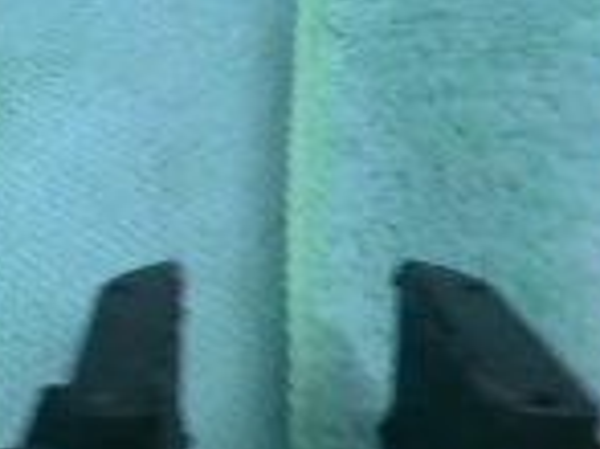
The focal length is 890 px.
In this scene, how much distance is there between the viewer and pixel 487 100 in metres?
0.13

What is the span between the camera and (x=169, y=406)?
0.07m

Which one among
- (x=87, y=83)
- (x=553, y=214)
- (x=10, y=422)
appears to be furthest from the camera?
(x=87, y=83)

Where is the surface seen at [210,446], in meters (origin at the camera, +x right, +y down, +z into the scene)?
(-0.011, 0.026, 0.103)

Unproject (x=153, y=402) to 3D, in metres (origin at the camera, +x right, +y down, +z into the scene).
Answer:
(-0.012, 0.015, 0.073)

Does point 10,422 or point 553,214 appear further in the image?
point 553,214

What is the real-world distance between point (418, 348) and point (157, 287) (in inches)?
1.13

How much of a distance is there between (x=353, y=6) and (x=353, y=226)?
4.3cm

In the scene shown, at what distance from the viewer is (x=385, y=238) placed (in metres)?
0.12

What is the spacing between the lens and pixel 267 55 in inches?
5.99

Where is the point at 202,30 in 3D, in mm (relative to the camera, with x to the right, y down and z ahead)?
(-17, -34, 156)

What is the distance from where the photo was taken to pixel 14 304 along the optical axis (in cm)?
11.5

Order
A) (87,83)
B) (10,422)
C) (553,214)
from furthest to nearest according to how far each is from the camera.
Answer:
(87,83)
(553,214)
(10,422)

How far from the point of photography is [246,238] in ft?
0.41

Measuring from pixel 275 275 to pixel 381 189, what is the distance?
0.066 feet

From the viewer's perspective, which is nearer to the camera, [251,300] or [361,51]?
[251,300]

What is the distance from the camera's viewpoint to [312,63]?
0.14 m

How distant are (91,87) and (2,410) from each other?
0.06 m

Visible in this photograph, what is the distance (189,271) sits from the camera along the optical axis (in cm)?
12.1

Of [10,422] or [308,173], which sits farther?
[308,173]

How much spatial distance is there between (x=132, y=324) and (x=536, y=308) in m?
0.06

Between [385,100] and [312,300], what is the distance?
0.04 m

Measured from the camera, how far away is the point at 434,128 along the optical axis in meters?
0.13
